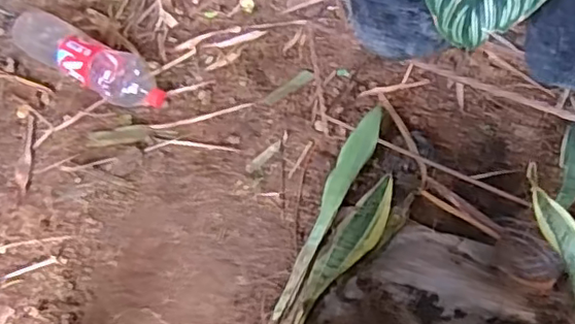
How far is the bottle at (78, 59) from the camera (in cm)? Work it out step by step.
Edges: (11, 23), (165, 101)
True size ≈ 31.1 cm
Size in pixels = √((165 − 11)² + (101 − 23)²) = 173 px
Focal length ≈ 610 px
Distance = focal length × true size ÷ size in pixels = 610 × 31.1 ÷ 173 = 109.7 cm
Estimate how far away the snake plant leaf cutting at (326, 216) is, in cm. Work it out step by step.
Edges: (381, 110), (270, 319)
True size ≈ 34.9 cm
Size in pixels = √((381 − 270)² + (319 − 110)²) = 237 px
Distance = focal length × true size ÷ size in pixels = 610 × 34.9 ÷ 237 = 89.8 cm
